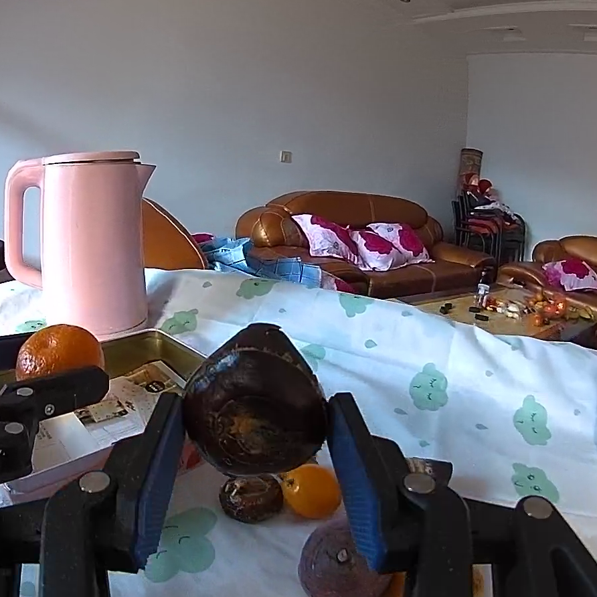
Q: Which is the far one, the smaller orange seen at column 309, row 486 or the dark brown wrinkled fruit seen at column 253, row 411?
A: the smaller orange
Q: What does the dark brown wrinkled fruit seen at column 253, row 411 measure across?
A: 1.5 in
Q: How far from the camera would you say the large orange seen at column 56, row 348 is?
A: 7.1 in
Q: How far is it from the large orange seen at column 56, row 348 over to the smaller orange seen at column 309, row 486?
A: 6.5 in
